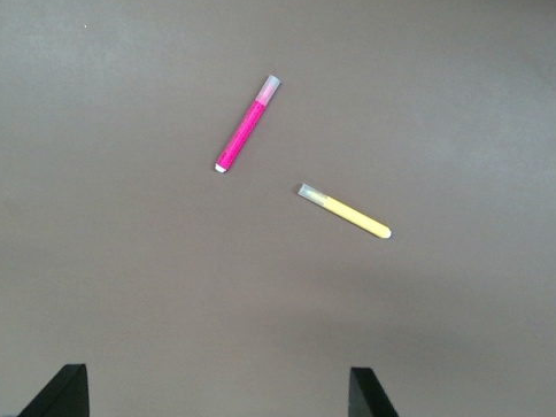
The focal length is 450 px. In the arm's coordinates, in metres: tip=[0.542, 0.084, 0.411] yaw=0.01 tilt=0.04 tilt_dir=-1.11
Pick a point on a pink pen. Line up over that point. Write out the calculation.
Pink pen: at (259, 105)
Spot straight below the gripper: (236, 214)
Gap right in the image ≈ 0.031 m
Gap up in the image ≈ 0.136 m
Image right, in the arm's axes = (cos(yaw), sin(yaw)) = (cos(0.01), sin(0.01)) = (1.000, 0.010)
Image up, in the arm's axes = (-sin(yaw), cos(yaw)) = (-0.010, 1.000)
Move = gap right · image right + gap up · image up = 0.031 · (1.000, 0.010) + 0.136 · (-0.010, 1.000) = (0.030, 0.136) m
Goal = tip + move = (0.542, 0.084) + (0.030, 0.136) = (0.572, 0.220) m
Distance to move = √(0.030² + 0.136²) = 0.139 m
Lined up before moving (within 0.02 m)? 0.139 ≥ 0.02, so no
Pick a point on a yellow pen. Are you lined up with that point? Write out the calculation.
Yellow pen: at (308, 192)
Spot straight below the gripper: (236, 214)
Gap right in the image ≈ 0.093 m
Gap up in the image ≈ 0.027 m
Image right, in the arm's axes = (cos(yaw), sin(yaw)) = (cos(0.01), sin(0.01)) = (1.000, 0.010)
Image up, in the arm's axes = (-sin(yaw), cos(yaw)) = (-0.010, 1.000)
Move = gap right · image right + gap up · image up = 0.093 · (1.000, 0.010) + 0.027 · (-0.010, 1.000) = (0.093, 0.028) m
Goal = tip + move = (0.542, 0.084) + (0.093, 0.028) = (0.635, 0.112) m
Distance to move = √(0.093² + 0.028²) = 0.097 m
Lined up (within 0.02 m)? 0.097 ≥ 0.02, so no
